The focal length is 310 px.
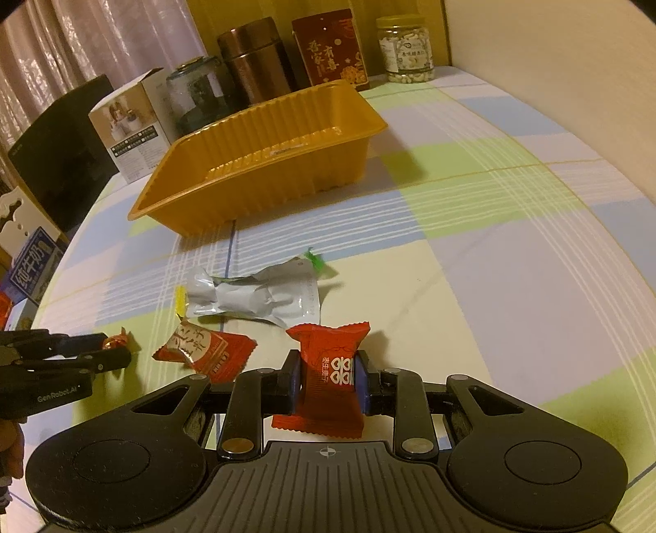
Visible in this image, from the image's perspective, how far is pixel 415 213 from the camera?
25.0cm

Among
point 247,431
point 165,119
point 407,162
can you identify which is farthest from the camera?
point 165,119

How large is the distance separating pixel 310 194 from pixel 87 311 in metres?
0.299

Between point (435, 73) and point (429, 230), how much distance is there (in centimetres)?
48.5

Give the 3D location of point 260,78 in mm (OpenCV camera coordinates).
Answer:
(-119, -353, 434)

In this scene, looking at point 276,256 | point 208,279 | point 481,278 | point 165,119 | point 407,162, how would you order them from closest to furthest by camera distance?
point 481,278, point 208,279, point 276,256, point 407,162, point 165,119

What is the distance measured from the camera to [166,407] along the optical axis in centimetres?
7.3

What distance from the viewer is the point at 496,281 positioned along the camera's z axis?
7.48 inches

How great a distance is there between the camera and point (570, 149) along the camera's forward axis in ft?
0.859

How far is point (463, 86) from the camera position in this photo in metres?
0.429

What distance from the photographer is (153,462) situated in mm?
46

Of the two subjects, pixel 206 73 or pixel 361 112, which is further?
pixel 206 73

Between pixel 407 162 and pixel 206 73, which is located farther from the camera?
pixel 206 73

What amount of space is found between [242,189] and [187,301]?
11.5cm

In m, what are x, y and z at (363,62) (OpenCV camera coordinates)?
(0.061, -0.396, 0.445)

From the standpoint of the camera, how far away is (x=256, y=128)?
1.273 ft

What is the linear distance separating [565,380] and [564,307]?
5.3cm

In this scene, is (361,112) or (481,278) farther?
(361,112)

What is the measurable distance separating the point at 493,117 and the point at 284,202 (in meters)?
0.313

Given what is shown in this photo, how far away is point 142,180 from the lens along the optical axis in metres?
0.488

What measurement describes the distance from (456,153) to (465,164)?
24 millimetres

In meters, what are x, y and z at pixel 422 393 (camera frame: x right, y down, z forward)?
(0.026, 0.031, 0.079)

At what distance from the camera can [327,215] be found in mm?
277
